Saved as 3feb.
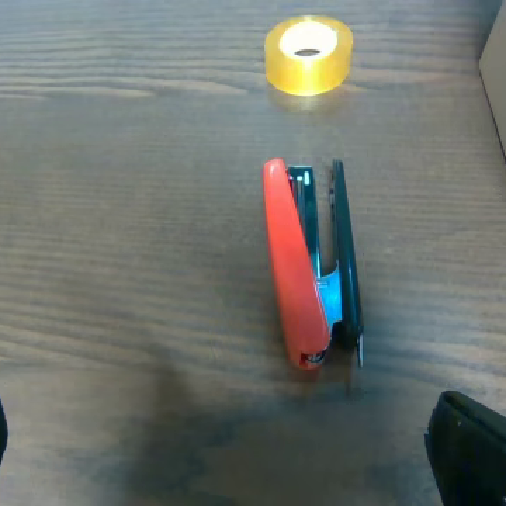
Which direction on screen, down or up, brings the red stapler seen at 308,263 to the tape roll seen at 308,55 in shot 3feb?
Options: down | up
up
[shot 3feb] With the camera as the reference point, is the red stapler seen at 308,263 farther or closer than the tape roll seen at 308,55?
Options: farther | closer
closer
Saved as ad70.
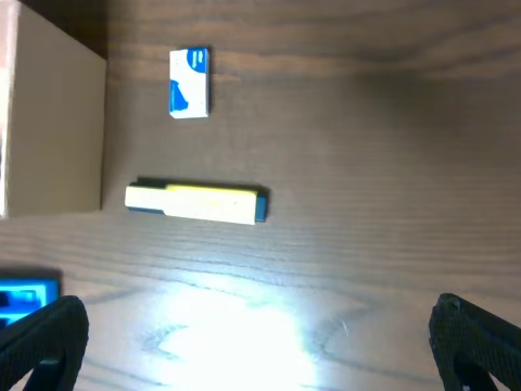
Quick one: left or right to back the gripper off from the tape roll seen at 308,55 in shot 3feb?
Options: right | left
left
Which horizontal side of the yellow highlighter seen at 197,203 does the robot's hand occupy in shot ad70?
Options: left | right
right
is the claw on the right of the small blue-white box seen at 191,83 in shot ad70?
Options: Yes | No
Yes
